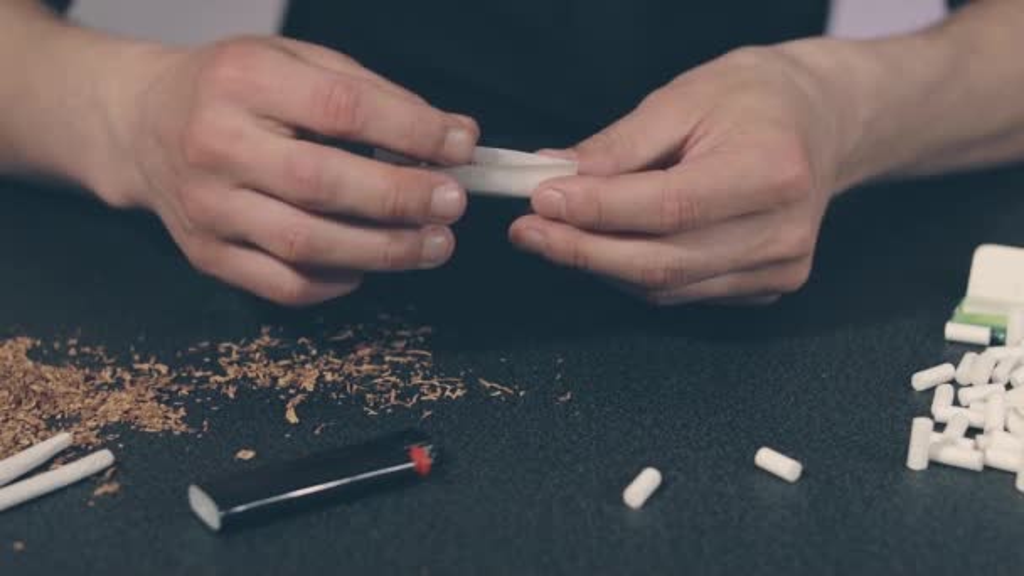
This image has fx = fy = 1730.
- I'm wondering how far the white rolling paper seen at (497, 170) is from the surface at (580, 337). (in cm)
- Roughly 7.4cm.
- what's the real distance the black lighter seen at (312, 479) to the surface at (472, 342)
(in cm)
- Roughly 11.0cm.
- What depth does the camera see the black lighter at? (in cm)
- Roughly 50.6cm.
